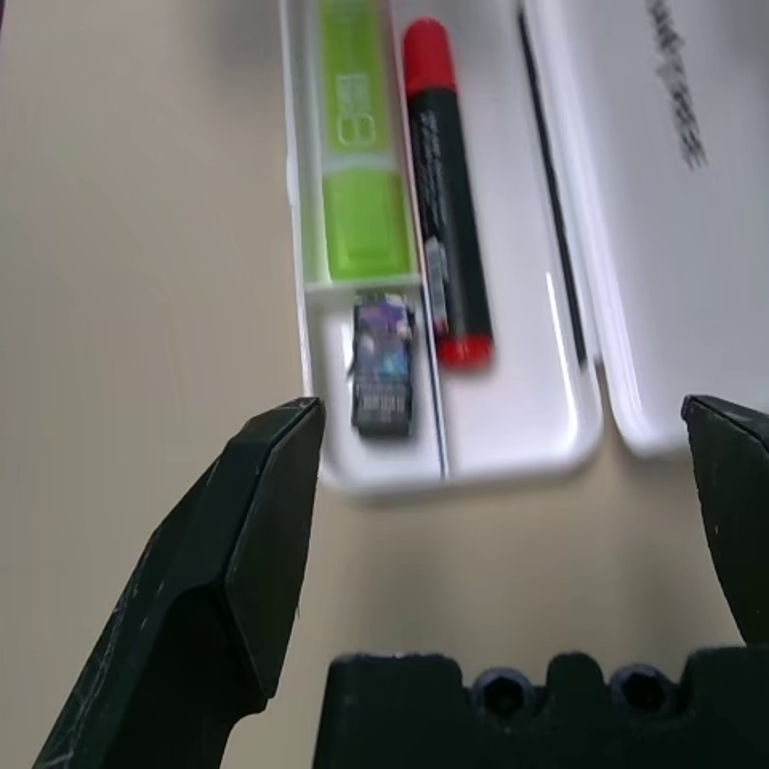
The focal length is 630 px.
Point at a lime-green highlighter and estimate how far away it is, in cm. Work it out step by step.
Pixel: (362, 183)
Opposite edges: (323, 141), (390, 135)
Size in pixels = √((390 - 323)² + (141 - 135)²) = 67 px
True size ≈ 2.2 cm
Depth = focal length × true size / size in pixels = 630 × 2.2 / 67 = 20.7 cm
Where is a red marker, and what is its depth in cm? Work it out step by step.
Pixel: (462, 324)
Opposite edges: (418, 198), (470, 190)
Size in pixels = √((470 - 418)² + (198 - 190)²) = 53 px
True size ≈ 1.7 cm
Depth = focal length × true size / size in pixels = 630 × 1.7 / 53 = 20.2 cm
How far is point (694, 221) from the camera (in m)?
0.16
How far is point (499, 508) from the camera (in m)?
0.19
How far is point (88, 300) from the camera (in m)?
0.19
